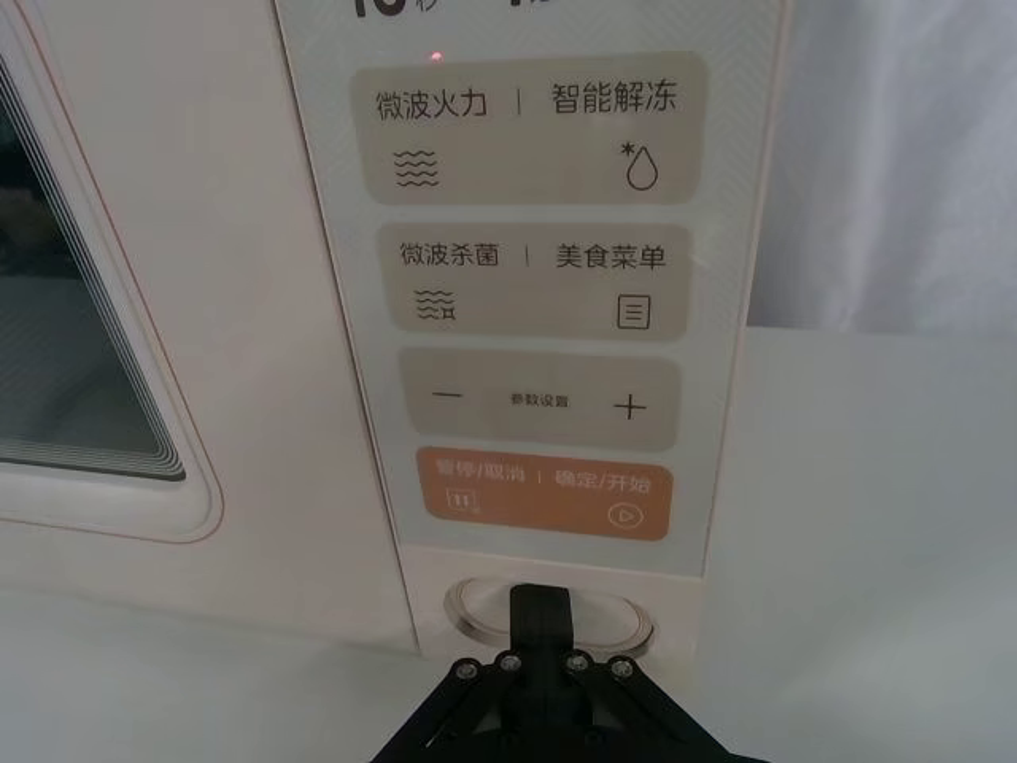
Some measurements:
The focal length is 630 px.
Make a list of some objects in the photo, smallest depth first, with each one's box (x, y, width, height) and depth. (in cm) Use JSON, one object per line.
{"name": "white microwave oven", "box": [0, 0, 787, 660], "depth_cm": 13.1}
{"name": "white curtain", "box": [750, 0, 267, 337], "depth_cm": 40.2}

